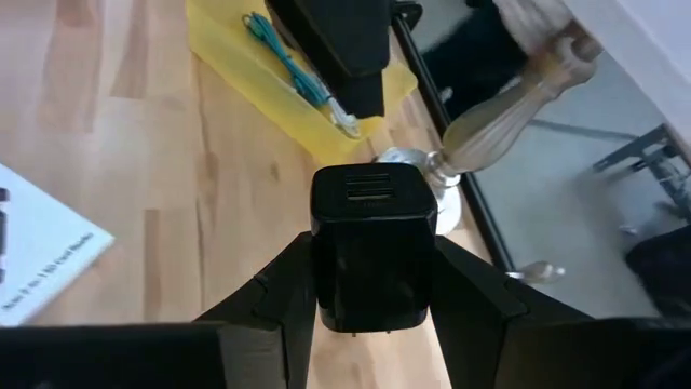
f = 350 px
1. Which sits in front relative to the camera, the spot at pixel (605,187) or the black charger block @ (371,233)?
the black charger block @ (371,233)
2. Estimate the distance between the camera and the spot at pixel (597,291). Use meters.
2.01 meters
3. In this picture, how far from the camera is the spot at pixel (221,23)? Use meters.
0.45 meters
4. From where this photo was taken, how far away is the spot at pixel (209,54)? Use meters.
0.41 meters
